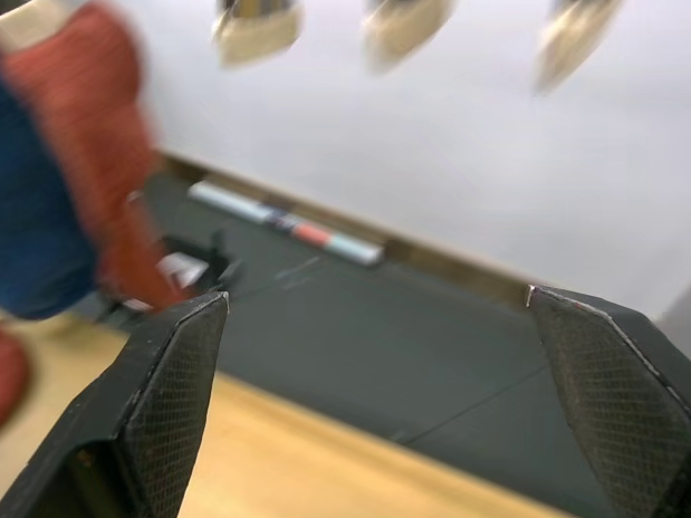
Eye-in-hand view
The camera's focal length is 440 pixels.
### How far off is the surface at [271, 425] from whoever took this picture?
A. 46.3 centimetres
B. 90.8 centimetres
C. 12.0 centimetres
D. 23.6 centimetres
D. 23.6 centimetres

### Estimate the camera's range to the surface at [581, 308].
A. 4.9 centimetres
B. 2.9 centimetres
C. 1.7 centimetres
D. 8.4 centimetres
D. 8.4 centimetres

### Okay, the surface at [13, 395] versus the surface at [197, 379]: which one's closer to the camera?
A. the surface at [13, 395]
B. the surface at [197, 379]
B. the surface at [197, 379]

